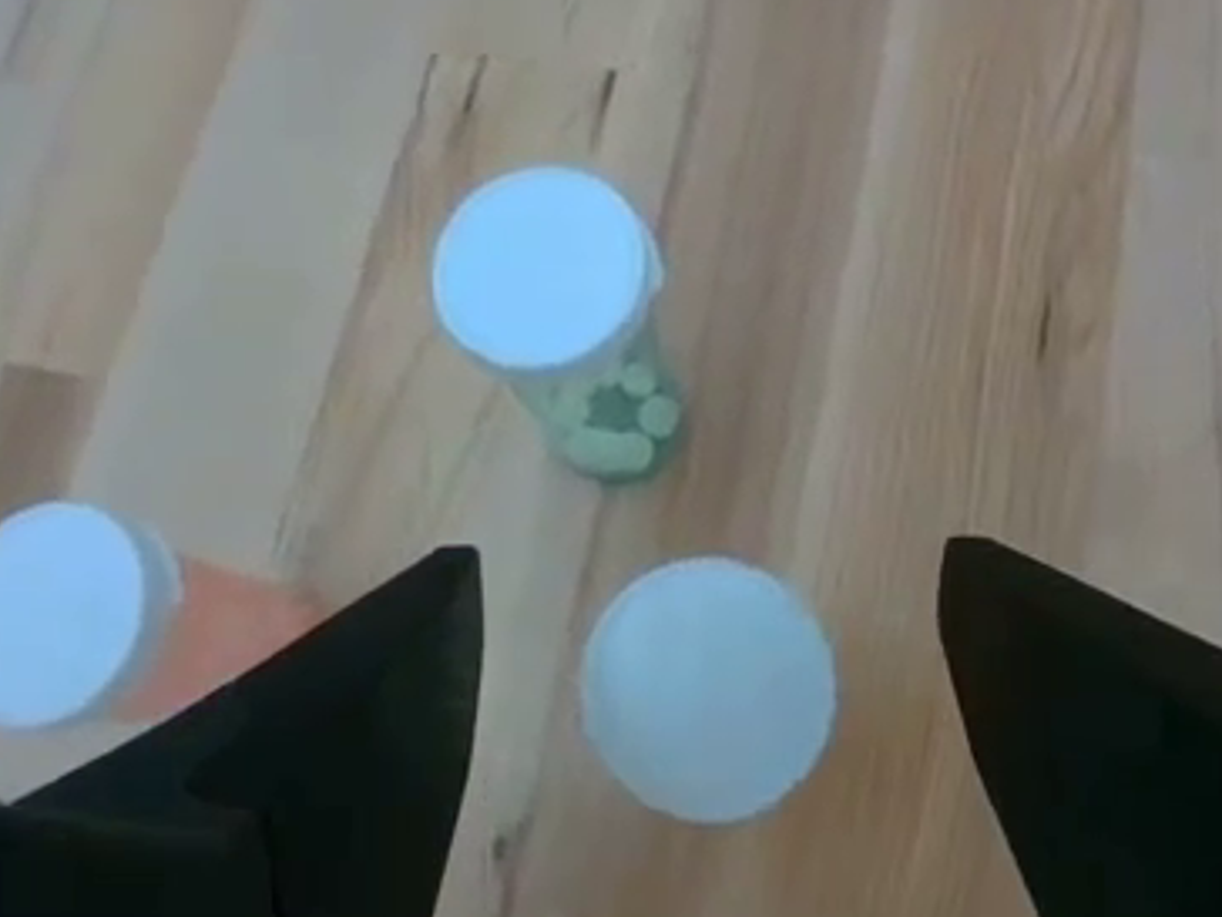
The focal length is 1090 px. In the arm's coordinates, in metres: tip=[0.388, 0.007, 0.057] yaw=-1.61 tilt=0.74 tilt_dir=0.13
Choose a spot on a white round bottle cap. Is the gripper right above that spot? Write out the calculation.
White round bottle cap: pixel (710, 653)
Where the gripper would land: (707, 599)
Offset right in the picture ≈ 0.000 m
Offset up in the picture ≈ -0.006 m
Picture right, in the arm's axes = (cos(yaw), sin(yaw)) = (cos(-1.61), sin(-1.61)) = (-0.039, -0.999)
Picture up, in the arm's axes = (-sin(yaw), cos(yaw)) = (0.999, -0.039)
Move = offset right * picture right + offset up * picture up = 0.000 * (-0.039, -0.999) + (-0.006) * (0.999, -0.039) = (-0.006, 0.000) m
New position = tip + move = (0.388, 0.007) + (-0.006, 0.000) = (0.382, 0.007) m
Length of the move = sqrt((-0.006)^2 + 0.000^2) = 0.006 m
Lined up (within 0.02 m)? 0.006 < 0.02, so yes
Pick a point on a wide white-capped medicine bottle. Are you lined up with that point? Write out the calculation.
Wide white-capped medicine bottle: pixel (545, 267)
Where the gripper would land: (707, 599)
Offset right in the picture ≈ -0.018 m
Offset up in the picture ≈ 0.039 m
Picture right, in the arm's axes = (cos(yaw), sin(yaw)) = (cos(-1.61), sin(-1.61)) = (-0.039, -0.999)
Picture up, in the arm's axes = (-sin(yaw), cos(yaw)) = (0.999, -0.039)
Move = offset right * picture right + offset up * picture up = -0.018 * (-0.039, -0.999) + 0.039 * (0.999, -0.039) = (0.040, 0.016) m
New position = tip + move = (0.388, 0.007) + (0.040, 0.016) = (0.428, 0.023) m
Length of the move = sqrt(0.040^2 + 0.016^2) = 0.043 m
Lined up (within 0.02 m)? 0.043 >= 0.02, so no
